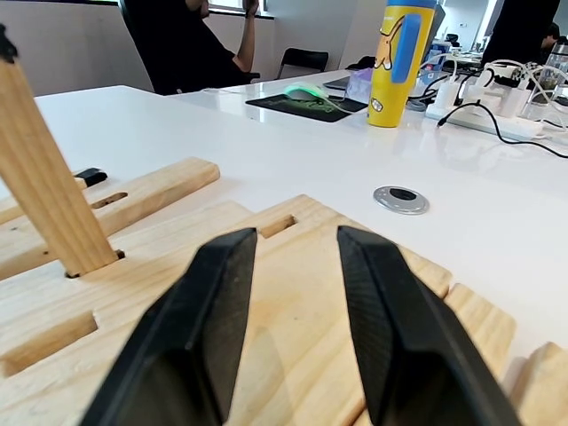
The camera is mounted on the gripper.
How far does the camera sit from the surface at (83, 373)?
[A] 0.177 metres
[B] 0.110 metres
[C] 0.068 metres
B
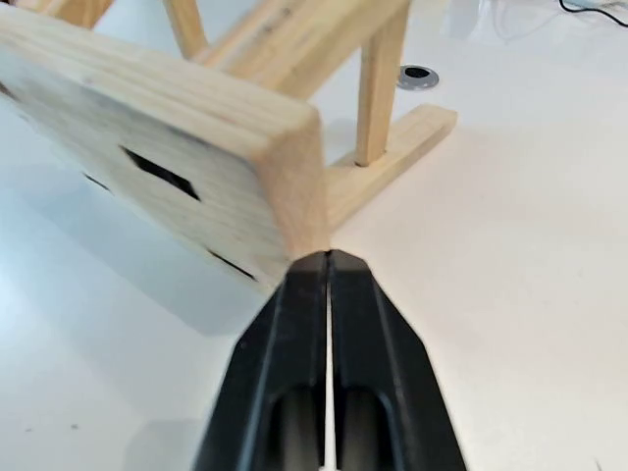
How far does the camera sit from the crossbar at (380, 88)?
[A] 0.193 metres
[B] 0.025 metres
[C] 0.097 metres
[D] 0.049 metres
A
